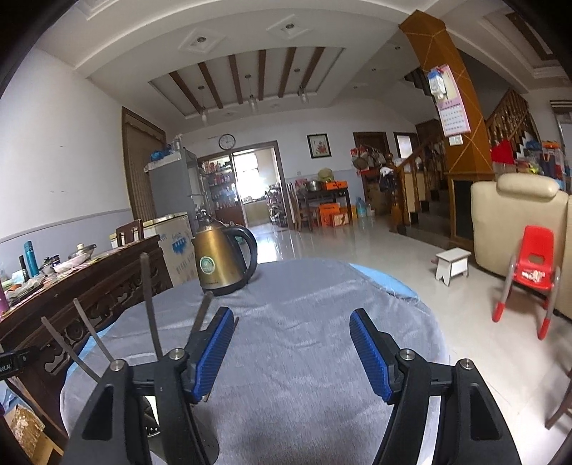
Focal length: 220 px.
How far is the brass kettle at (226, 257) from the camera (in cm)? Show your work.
Actual span ≈ 21.2 cm
Edges: (221, 222), (232, 291)
Span in the image = √((232 − 221)² + (291 − 222)²) = 70 px
Depth = focal length × actual span / span in the image = 220 × 21.2 / 70 = 66.6 cm
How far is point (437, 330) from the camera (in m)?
0.302
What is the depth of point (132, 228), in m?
1.331
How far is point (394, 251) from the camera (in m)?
2.384
